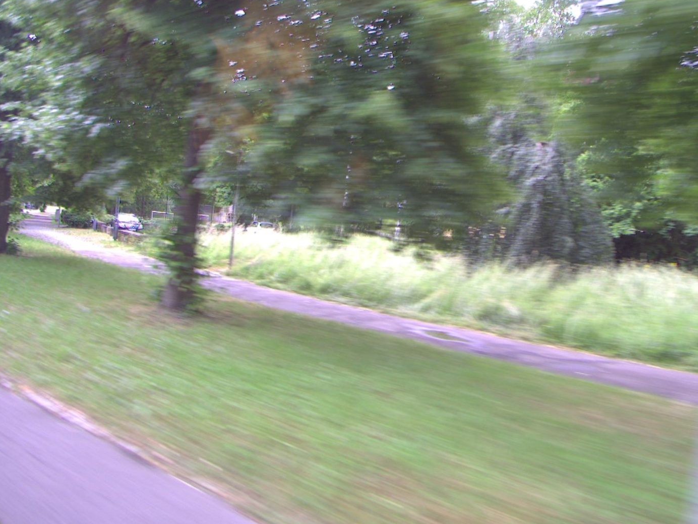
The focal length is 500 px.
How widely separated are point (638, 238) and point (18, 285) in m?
25.6

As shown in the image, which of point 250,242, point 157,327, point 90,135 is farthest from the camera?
point 250,242

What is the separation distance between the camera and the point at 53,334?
5860 millimetres

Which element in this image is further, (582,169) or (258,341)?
(258,341)

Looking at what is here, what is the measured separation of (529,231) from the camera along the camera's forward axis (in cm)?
1583

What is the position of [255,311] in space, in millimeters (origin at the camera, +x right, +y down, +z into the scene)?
(-1698, 880, 9420)

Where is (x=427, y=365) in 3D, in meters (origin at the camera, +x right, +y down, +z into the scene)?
(0.97, 1.23, 6.09)

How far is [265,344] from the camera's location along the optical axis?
6.33 m

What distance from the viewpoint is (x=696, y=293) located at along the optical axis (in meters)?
14.0

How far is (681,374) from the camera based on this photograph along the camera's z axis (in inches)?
322

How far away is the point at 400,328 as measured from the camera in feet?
33.8

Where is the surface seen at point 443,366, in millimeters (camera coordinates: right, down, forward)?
(1159, 1227, 6043)

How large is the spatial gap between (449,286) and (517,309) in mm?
2078

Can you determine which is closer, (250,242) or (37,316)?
(37,316)

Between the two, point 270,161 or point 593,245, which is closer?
point 270,161

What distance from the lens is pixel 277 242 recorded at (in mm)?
21384

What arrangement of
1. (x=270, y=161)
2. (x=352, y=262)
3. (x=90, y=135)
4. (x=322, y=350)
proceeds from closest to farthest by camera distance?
(x=270, y=161) < (x=322, y=350) < (x=90, y=135) < (x=352, y=262)

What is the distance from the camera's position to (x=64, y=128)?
308 inches

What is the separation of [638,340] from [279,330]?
6925mm

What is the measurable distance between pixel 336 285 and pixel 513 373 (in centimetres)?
855

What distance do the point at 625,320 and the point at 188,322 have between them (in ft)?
27.7

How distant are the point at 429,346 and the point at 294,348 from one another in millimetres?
2552

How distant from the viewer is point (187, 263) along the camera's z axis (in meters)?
7.74
